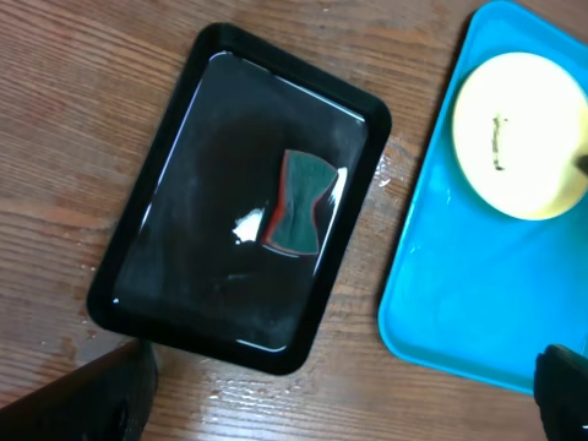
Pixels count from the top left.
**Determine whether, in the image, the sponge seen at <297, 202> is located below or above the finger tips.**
The sponge seen at <297, 202> appears above the finger tips in the image.

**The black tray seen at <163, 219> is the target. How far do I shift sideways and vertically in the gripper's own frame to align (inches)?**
Go 6.4 inches to the left and 3.2 inches down.

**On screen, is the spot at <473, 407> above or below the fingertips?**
The spot at <473, 407> appears below the fingertips in the photo.

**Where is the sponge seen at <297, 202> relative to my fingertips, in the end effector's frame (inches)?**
Measured from the fingertips in the gripper's frame, the sponge seen at <297, 202> lies 1.9 inches to the left, 3.2 inches down and 11.1 inches forward.

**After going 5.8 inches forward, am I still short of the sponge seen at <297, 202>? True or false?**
true

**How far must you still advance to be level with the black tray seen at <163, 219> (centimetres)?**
About 24.7 centimetres, forward only.

